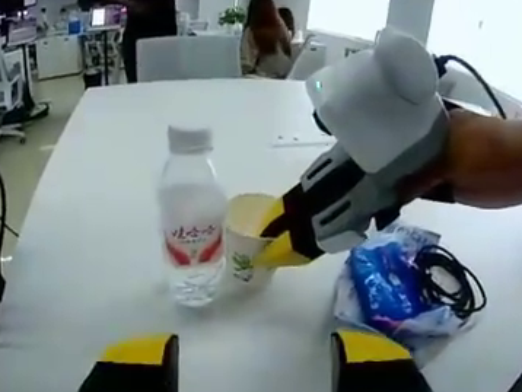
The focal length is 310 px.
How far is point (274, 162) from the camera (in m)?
0.556
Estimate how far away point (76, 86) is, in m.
3.882
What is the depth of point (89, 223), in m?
0.365
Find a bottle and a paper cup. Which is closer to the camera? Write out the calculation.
Bottle: pixel (193, 203), depth ≈ 21.8 cm
Paper cup: pixel (248, 210), depth ≈ 30.4 cm
Depths: 21.8 < 30.4
Answer: bottle
